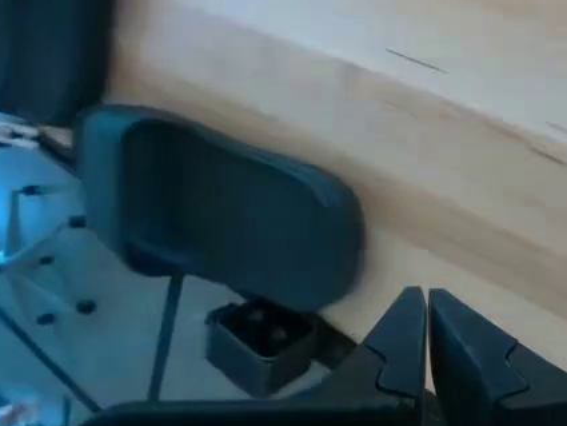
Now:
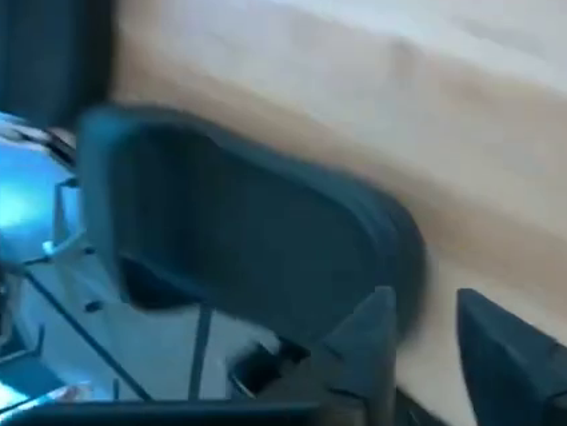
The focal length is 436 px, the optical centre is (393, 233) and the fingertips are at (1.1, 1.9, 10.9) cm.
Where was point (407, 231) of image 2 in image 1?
[353, 207]
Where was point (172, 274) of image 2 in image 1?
[165, 250]
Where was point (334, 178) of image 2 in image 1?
[295, 165]
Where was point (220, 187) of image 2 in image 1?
[202, 170]
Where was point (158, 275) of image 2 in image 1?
[152, 252]
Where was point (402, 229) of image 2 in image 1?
[349, 205]
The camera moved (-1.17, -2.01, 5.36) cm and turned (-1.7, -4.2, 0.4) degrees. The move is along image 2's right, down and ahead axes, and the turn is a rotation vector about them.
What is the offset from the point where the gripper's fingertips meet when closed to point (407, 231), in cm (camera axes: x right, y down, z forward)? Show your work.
Same point in image 1: (353, 207)
Lens distortion: small
Corrected for the turn = (353, 207) rotated by (1.7, 4.2, -0.4) degrees = (385, 194)
Shift in y = 194 - 231 = -37 px
Pixels from centre = 194 - 233 = -39 px
Depth = (focal length · move down - pixels from centre · move ahead) / shift = (436 · (-2.01) - (-39) · 5.36) / (-37) = (-876.36 - (-209.04)) / (-37) = -667.32 / (-37) = 18.0 cm
Right of the camera = (x - centre x) · depth / focal length = (407 - 393) · 18.0 / 436 = 0.6 cm
Down from the camera = (y - centre y) · depth / focal length = (231 - 233) · 18.0 / 436 = -0.1 cm
Offset = (right, down, depth) - fingertips = (0.6, -0.1, 18.0) - (1.1, 1.9, 10.9) = (-0.5, -2.0, 7.1) cm
Is that point where the fingertips would close? no
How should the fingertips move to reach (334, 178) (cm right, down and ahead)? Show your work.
Same point in image 1: (295, 165)
Lens distortion: small
Corrected for the turn = (295, 165) rotated by (1.7, 4.2, -0.4) degrees = (327, 153)
Shift in y = 153 - 178 = -25 px
Pixels from centre = 153 - 233 = -80 px
Depth = (focal length · move down - pixels from centre · move ahead) / shift = (436 · (-2.01) - (-80) · 5.36) / (-25) = (-876.36 - (-428.8)) / (-25) = -447.56 / (-25) = 17.9 cm
Right of the camera = (x - centre x) · depth / focal length = (334 - 393) · 17.9 / 436 = -2.4 cm
Down from the camera = (y - centre y) · depth / focal length = (178 - 233) · 17.9 / 436 = -2.3 cm
Offset = (right, down, depth) - fingertips = (-2.4, -2.3, 17.9) - (1.1, 1.9, 10.9) = (-3.5, -4.2, 7.0) cm
Is that point where the fingertips would close? no
